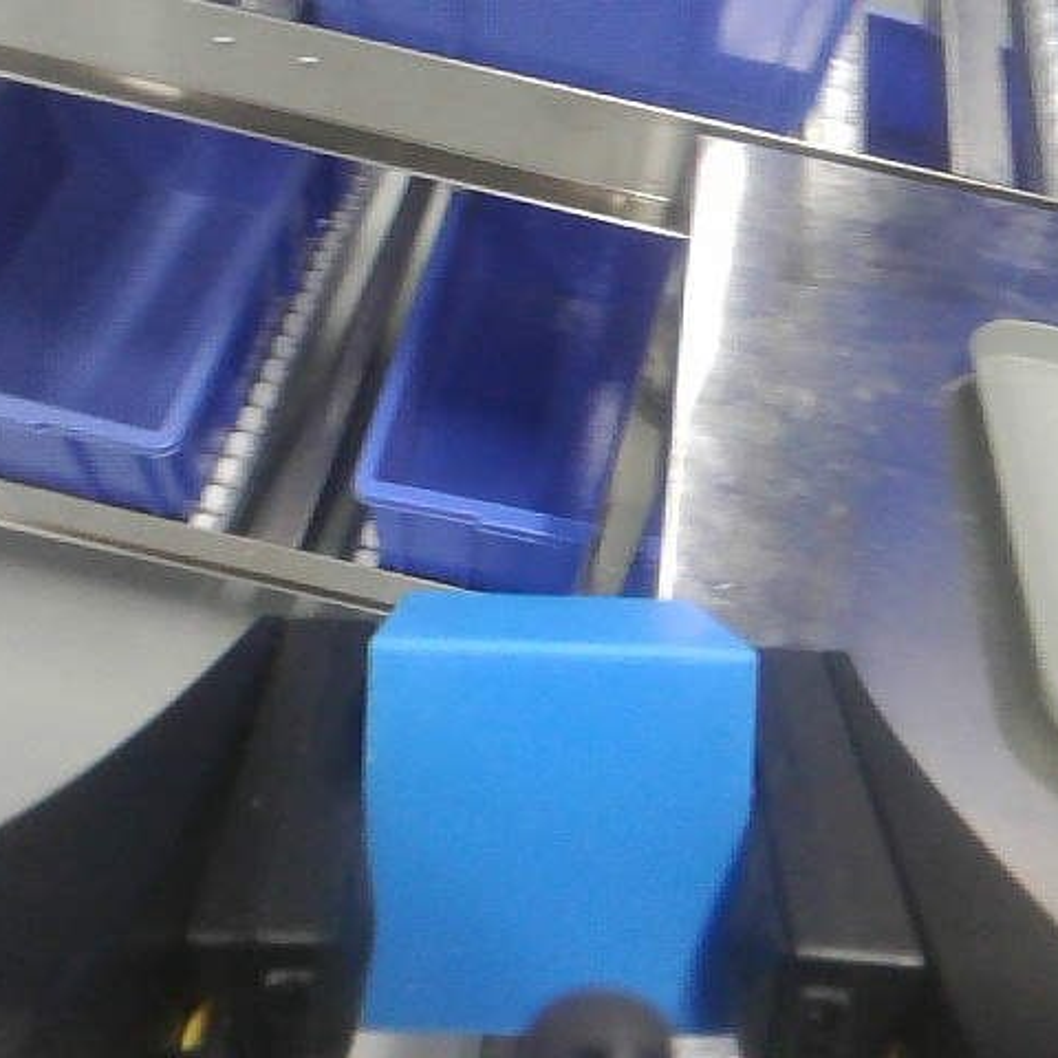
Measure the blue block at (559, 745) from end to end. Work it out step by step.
Real span ≈ 3.7 cm
Edge pixels: (553, 997), (564, 598)
Apparent span = √((564 - 553)² + (997 - 598)²) = 399 px
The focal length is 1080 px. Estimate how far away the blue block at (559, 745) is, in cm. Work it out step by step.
Distance from the camera = focal length × real span / apparent span = 1080 × 3.7 / 399 = 10.0 cm
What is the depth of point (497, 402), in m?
1.21
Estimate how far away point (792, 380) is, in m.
0.51
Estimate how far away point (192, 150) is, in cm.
120.6
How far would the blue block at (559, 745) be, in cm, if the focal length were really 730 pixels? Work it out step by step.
Distance from the camera = focal length × real span / apparent span = 730 × 3.7 / 399 = 6.8 cm
